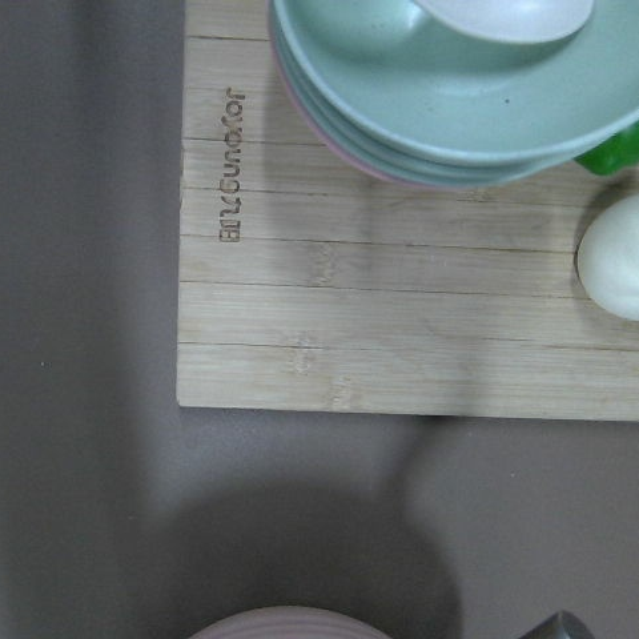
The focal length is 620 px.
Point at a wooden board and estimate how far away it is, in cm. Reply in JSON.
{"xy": [350, 305], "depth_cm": 30.5}
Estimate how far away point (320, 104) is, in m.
0.20
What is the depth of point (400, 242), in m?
0.30
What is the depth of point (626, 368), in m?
0.32
